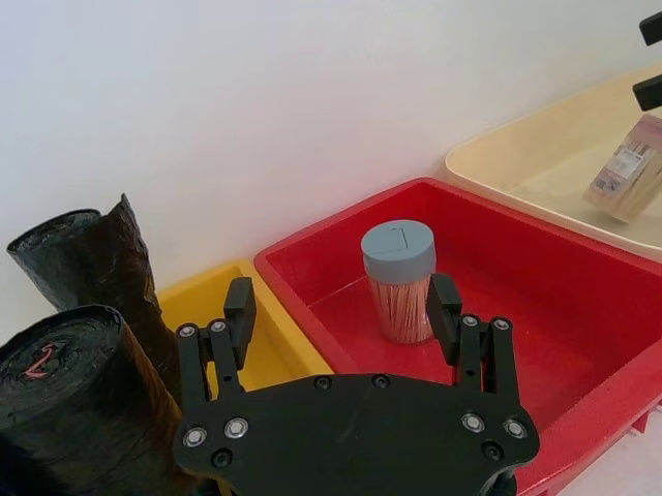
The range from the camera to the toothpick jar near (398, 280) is two hundred eighty-six millimetres.
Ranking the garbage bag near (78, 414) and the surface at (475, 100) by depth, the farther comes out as the surface at (475, 100).
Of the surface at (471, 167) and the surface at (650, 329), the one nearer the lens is the surface at (650, 329).
